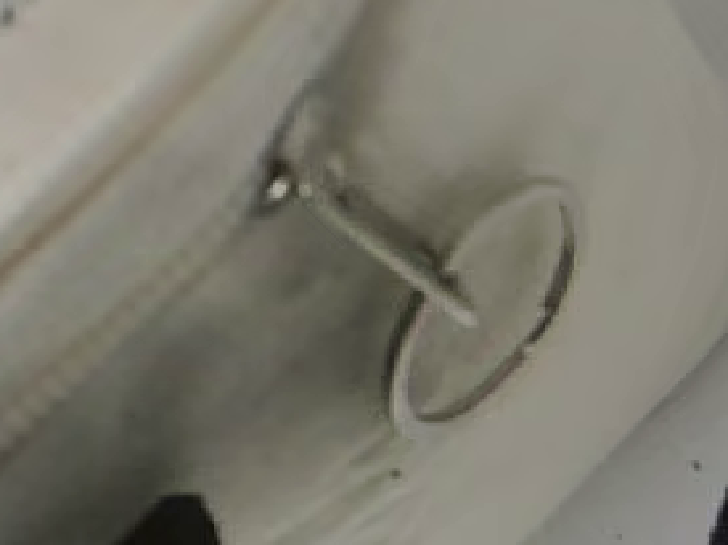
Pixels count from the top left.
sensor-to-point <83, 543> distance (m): 0.11
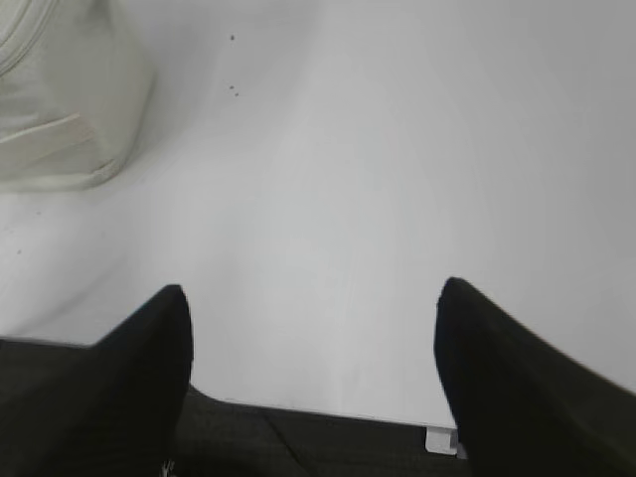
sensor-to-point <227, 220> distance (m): 0.37
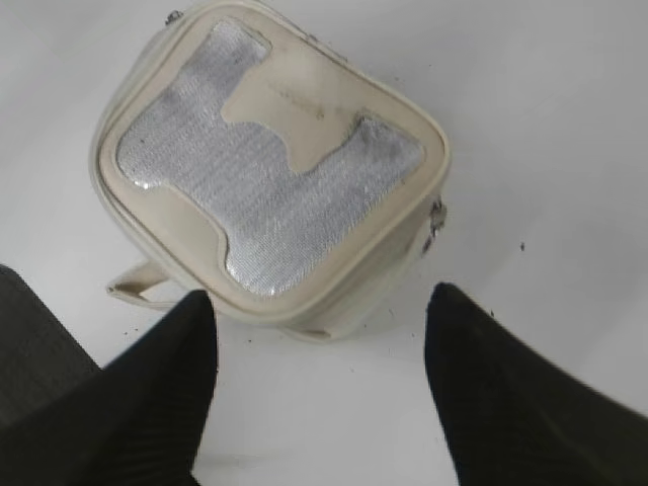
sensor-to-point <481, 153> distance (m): 0.39
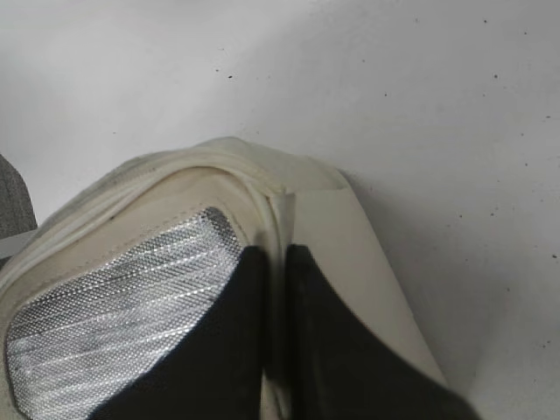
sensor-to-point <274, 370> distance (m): 0.10
